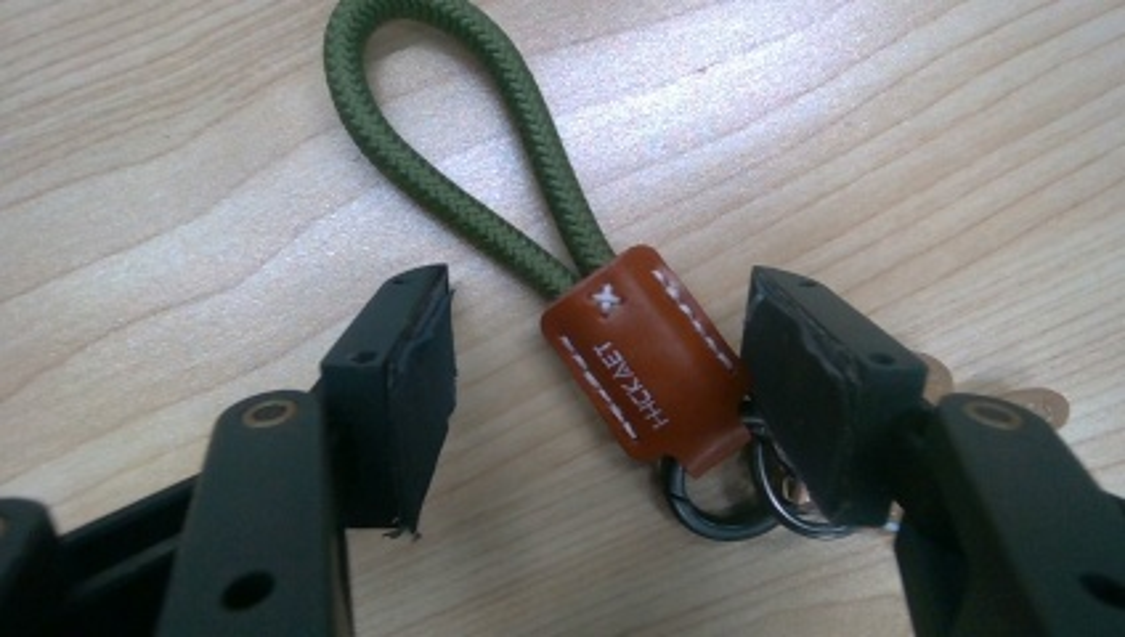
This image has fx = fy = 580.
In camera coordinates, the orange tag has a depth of 3.9 inches.
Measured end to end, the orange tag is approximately 1.5 inches.
